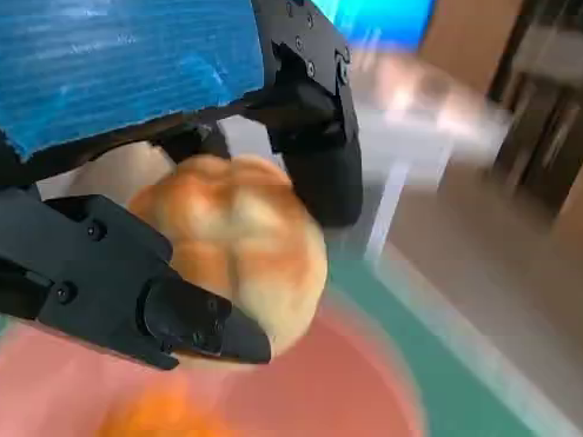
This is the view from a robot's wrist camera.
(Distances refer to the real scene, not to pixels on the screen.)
How far does the spot at pixel (40,51) sit from the spot at pixel (450,398)?
=> 36.0cm
Point to a bowl. If something is missing from the image, reply "missing".
=> (359,410)
Estimate the real-world distance between the spot at pixel (271,395) and the spot at pixel (508,431).
=> 17.8cm
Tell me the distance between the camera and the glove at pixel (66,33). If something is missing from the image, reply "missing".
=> missing
